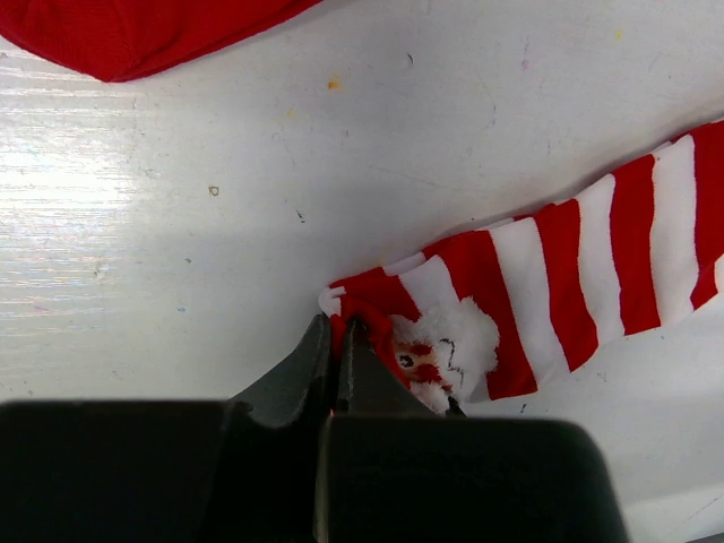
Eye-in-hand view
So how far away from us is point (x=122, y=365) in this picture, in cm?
14.1 cm.
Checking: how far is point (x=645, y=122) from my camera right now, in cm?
15.1 cm.
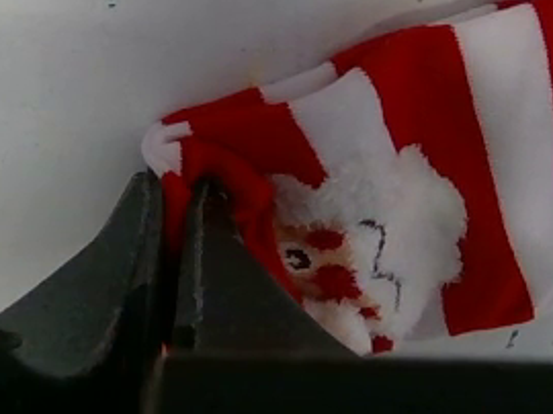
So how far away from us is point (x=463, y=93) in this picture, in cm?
15.3 cm.
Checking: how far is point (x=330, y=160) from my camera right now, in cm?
15.0 cm.
